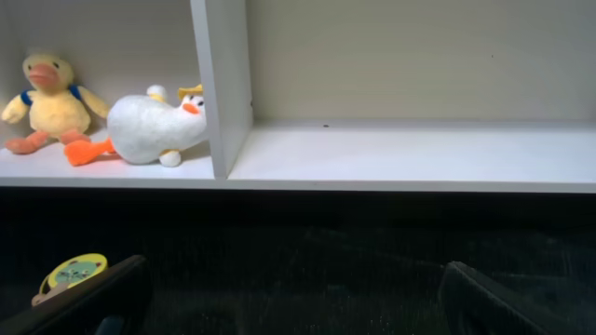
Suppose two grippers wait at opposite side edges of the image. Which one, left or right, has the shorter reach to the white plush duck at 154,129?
left
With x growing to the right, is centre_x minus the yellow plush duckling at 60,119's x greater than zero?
yes
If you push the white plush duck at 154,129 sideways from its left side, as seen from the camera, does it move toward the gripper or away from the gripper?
toward the gripper
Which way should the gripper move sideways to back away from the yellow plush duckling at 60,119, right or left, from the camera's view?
right
